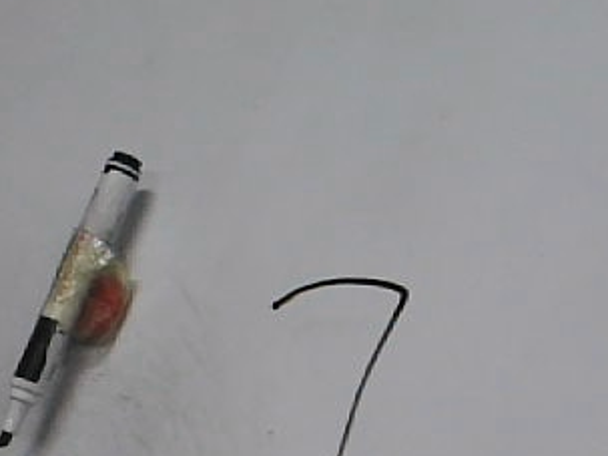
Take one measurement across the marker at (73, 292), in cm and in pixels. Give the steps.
Real size ≈ 13.6 cm
Edge pixels: (3, 446), (136, 158)
Size in the image = sqrt((136 - 3)^2 + (446 - 158)^2) = 317 px
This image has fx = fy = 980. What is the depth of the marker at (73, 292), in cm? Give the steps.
Depth = focal length * real size / size in the image = 980 * 13.6 / 317 = 42.0 cm
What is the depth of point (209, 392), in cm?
40.5
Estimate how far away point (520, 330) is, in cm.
35.8
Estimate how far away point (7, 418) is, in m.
0.418
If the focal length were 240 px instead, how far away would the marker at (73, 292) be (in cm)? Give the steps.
Depth = focal length * real size / size in the image = 240 * 13.6 / 317 = 10.3 cm
